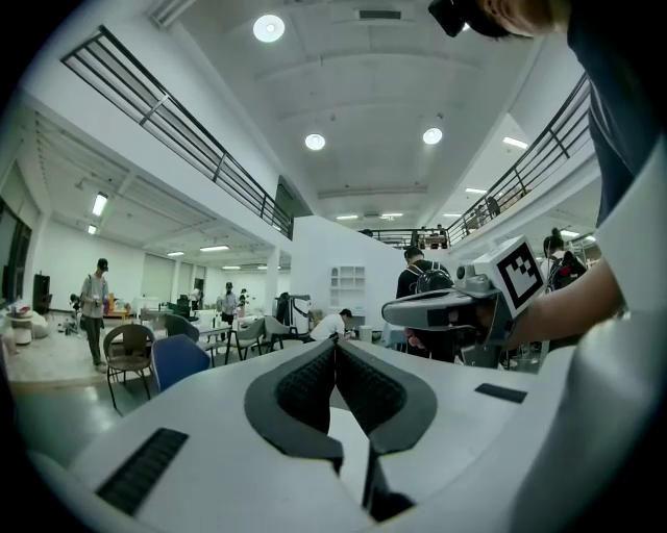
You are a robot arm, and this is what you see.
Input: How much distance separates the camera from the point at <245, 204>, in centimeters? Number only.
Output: 354.8
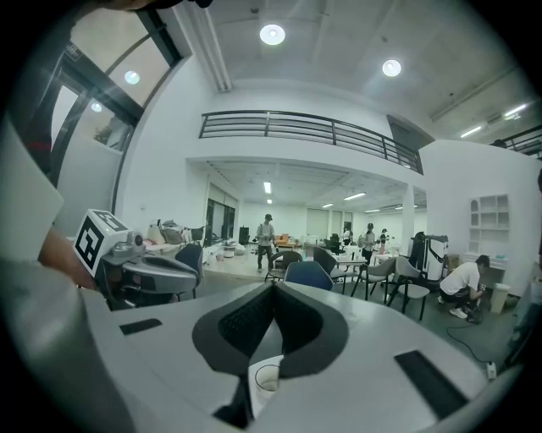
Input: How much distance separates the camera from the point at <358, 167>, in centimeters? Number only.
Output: 258.3
